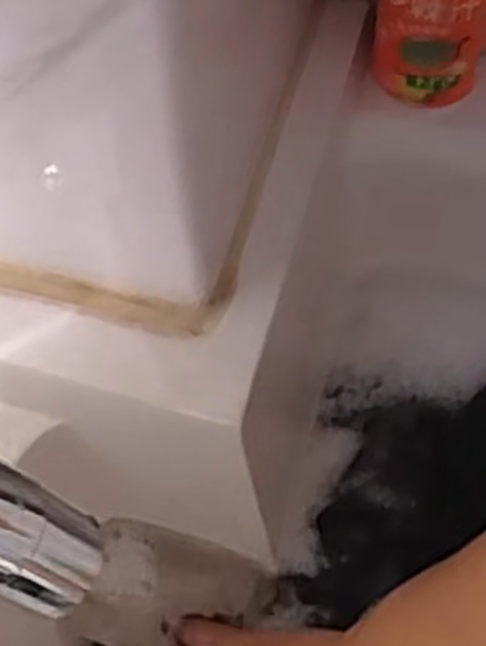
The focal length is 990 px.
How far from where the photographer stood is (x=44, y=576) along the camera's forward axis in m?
0.203

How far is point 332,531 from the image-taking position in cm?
56.7

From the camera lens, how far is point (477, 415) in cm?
57.8

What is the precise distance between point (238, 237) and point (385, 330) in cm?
15.5

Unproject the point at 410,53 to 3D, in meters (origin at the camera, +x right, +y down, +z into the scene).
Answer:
(0.089, -0.143, 0.513)

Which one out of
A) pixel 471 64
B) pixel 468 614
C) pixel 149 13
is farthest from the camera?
pixel 471 64

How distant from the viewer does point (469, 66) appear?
0.520 metres

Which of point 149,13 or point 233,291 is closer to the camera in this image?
point 149,13

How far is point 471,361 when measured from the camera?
599 millimetres

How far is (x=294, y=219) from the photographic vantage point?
0.522 m

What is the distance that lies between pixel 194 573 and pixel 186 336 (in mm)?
169

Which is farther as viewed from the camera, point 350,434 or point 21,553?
point 350,434

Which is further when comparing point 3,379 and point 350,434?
point 350,434

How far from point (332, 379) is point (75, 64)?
317mm

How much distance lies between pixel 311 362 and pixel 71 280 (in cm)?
18.4

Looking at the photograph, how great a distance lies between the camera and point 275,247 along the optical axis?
0.500 meters

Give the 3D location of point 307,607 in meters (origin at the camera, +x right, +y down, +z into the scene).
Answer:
(0.035, 0.155, 0.577)

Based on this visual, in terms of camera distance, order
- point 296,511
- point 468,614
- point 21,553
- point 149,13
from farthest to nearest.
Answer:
point 296,511
point 468,614
point 149,13
point 21,553

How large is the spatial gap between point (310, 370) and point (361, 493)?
8.0 centimetres

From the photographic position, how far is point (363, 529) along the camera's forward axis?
0.560 metres

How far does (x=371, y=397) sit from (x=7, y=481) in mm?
422

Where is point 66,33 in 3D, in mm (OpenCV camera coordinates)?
(-60, -98, 322)

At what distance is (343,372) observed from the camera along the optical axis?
60.4 centimetres
